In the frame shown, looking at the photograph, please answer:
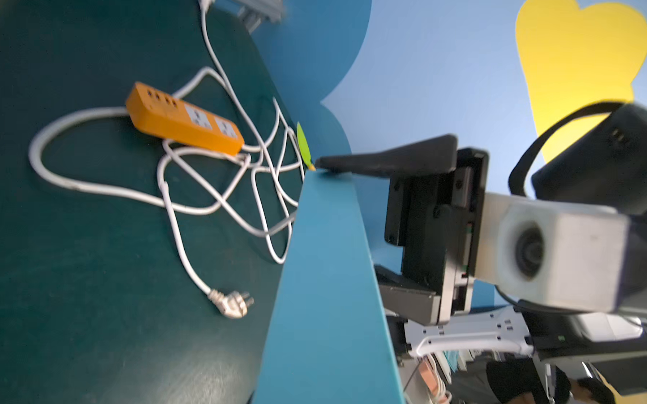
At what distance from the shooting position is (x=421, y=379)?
0.234 ft

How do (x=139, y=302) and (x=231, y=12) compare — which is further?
(x=231, y=12)

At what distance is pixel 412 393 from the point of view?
74 millimetres

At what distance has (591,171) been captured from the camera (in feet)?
0.494

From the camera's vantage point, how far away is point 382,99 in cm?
60.6

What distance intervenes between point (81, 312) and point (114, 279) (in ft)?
0.116

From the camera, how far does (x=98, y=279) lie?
0.240 m

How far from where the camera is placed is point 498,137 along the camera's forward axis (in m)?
0.557

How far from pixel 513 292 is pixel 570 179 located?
9.7 cm

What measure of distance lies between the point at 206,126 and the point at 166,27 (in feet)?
0.629

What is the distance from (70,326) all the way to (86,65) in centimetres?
27.3

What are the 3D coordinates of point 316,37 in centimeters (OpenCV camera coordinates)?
(-1.7, -36.8, 60.6)

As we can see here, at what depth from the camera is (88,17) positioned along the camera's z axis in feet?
1.042

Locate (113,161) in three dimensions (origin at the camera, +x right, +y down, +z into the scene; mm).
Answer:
(-243, -44, 285)

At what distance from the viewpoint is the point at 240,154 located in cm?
44.5

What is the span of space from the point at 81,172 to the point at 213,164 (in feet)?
0.532

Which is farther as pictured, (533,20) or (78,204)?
(533,20)

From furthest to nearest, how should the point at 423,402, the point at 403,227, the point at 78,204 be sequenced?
the point at 78,204, the point at 403,227, the point at 423,402

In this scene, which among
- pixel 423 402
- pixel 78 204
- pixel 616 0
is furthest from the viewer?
pixel 616 0

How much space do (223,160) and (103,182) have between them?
0.557 feet

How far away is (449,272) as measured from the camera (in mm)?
149

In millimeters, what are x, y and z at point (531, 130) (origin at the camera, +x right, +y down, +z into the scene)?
(450, -144, 534)

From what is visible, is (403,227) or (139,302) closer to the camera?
(403,227)
